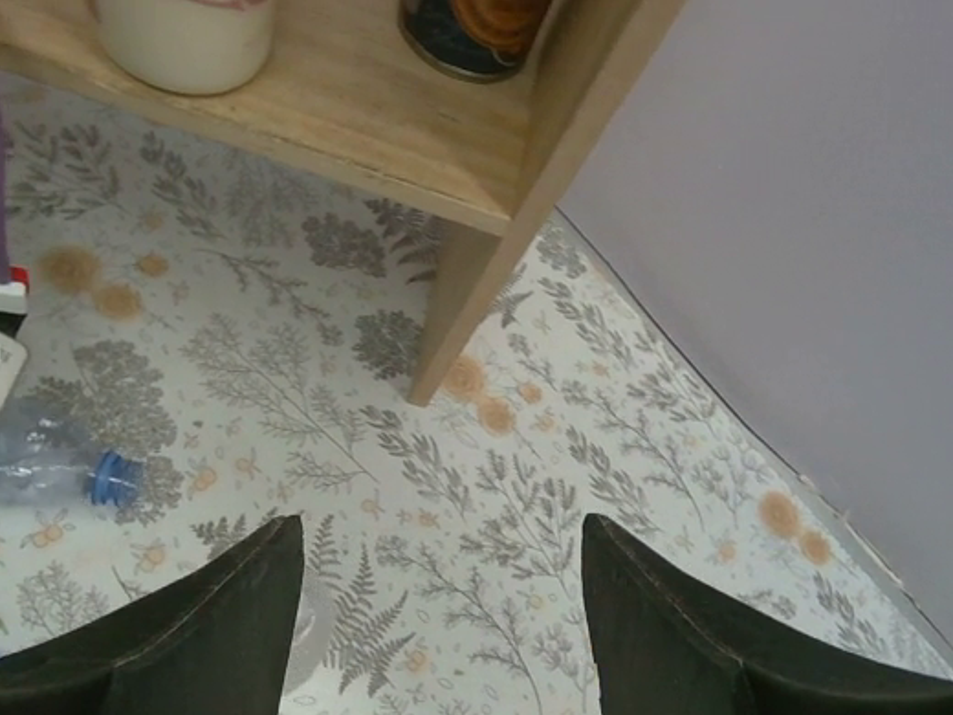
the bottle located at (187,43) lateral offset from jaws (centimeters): 10.6 left
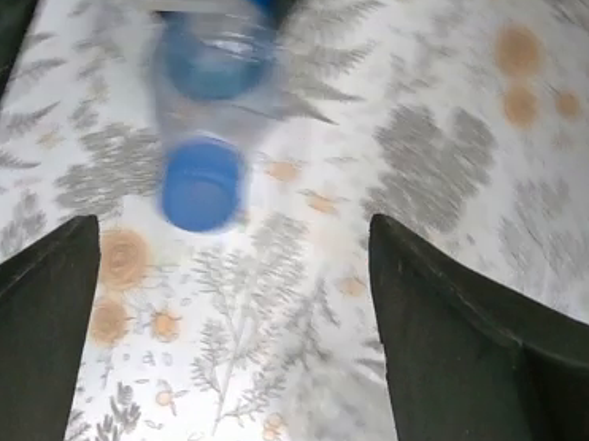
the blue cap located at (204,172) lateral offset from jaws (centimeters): 1.1 left
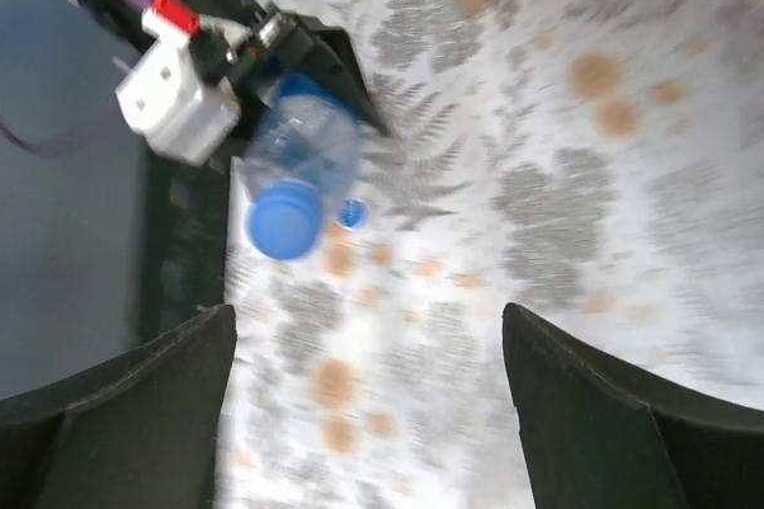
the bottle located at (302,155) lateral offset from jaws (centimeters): 4.0 left
